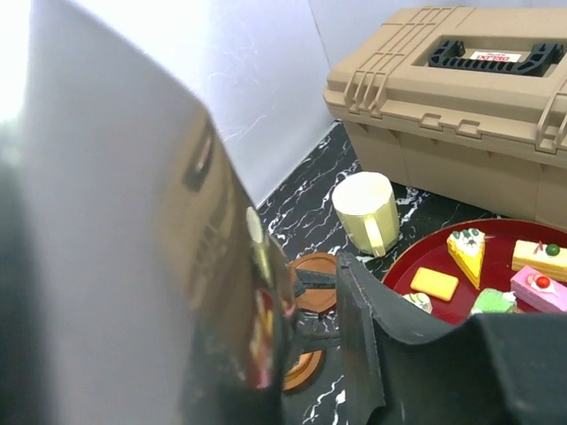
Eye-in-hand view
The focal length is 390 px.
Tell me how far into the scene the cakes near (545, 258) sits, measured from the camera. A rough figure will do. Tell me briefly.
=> Measured from the camera, the cakes near (545, 258) is 17 in away.
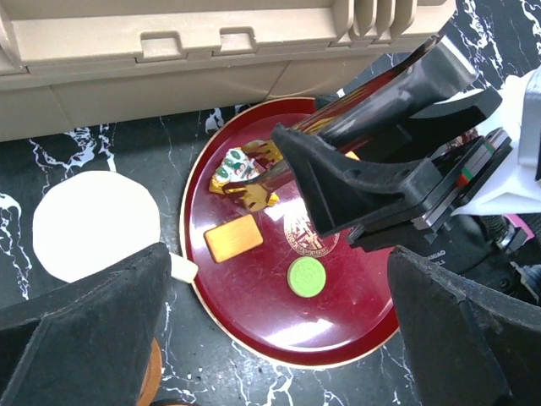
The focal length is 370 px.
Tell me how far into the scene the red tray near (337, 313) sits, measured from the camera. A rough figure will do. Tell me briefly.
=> Measured from the camera, the red tray near (337, 313) is 16 in away.
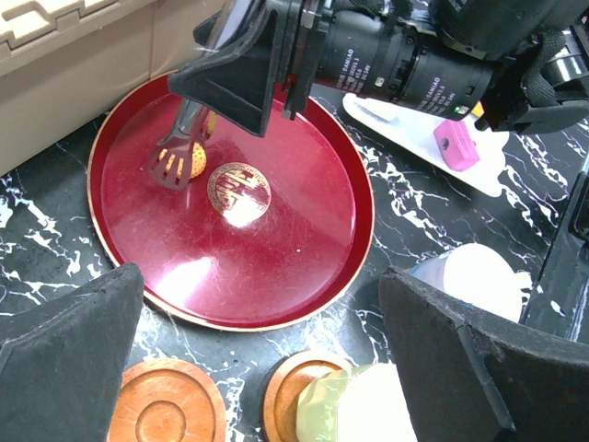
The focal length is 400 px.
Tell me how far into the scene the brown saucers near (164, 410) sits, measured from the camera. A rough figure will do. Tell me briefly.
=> Measured from the camera, the brown saucers near (164, 410) is 13 in away.
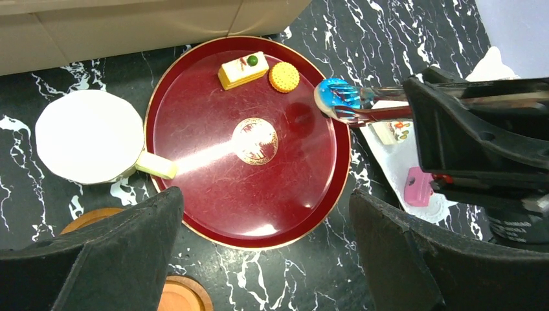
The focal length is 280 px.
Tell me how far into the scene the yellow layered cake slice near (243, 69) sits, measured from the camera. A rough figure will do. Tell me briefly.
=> Measured from the camera, the yellow layered cake slice near (243, 69) is 15 in away.
